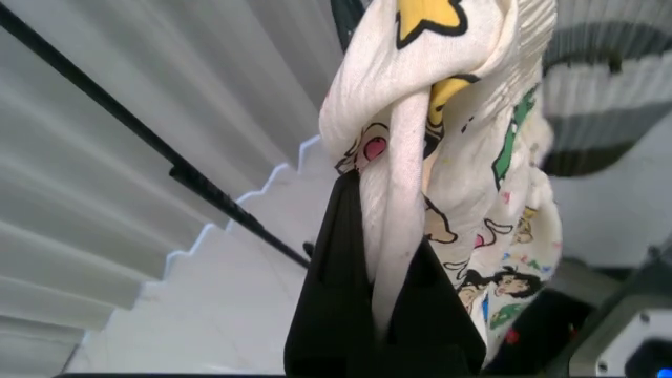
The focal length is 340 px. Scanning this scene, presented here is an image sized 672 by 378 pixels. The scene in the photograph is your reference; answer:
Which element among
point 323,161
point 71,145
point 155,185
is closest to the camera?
point 71,145

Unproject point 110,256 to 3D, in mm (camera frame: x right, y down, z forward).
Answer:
(-864, 252, 1303)

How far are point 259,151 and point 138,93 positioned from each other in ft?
1.70

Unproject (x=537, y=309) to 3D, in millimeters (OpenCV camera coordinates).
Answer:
(424, 245, 703)

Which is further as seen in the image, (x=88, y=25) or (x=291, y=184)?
(x=291, y=184)

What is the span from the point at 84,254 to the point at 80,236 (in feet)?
0.25

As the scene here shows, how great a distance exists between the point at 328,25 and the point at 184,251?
3.678 ft

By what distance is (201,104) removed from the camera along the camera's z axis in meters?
1.19

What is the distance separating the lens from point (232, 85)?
3.890 feet

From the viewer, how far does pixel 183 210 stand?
55.54 inches

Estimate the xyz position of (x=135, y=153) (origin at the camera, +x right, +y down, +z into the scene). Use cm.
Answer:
(-69.0, -13.2, 117.6)

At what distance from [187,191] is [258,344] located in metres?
0.65

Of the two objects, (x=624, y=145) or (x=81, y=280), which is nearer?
(x=624, y=145)

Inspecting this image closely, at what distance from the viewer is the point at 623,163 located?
3.341 ft

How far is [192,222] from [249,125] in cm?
50.2

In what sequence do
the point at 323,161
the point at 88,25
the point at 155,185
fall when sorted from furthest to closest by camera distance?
1. the point at 323,161
2. the point at 155,185
3. the point at 88,25

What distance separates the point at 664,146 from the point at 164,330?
6.004ft

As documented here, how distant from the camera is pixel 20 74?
0.88 metres

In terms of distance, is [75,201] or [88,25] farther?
[75,201]

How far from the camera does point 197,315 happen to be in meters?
1.32

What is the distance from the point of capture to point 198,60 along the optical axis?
1079mm

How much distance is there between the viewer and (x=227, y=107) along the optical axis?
1242 mm

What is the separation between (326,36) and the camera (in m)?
1.24
